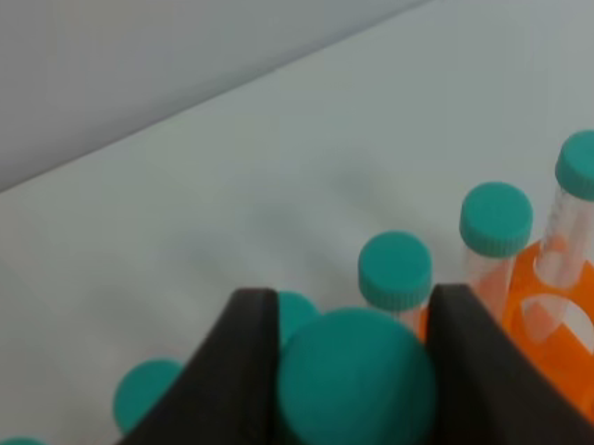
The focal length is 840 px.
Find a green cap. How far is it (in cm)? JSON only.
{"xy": [356, 374], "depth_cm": 10.4}
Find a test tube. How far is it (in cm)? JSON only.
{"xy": [495, 213], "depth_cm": 23.7}
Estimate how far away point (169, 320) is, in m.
0.34
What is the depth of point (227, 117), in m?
0.41
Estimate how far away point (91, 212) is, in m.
0.38
